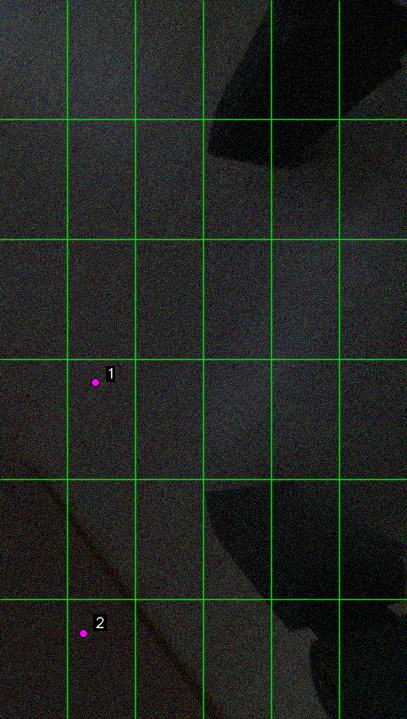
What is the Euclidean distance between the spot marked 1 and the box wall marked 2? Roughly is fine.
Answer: approximately 0.11 m
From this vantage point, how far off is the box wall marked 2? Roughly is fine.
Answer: approximately 0.15 m
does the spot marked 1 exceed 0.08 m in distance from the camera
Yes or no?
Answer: yes
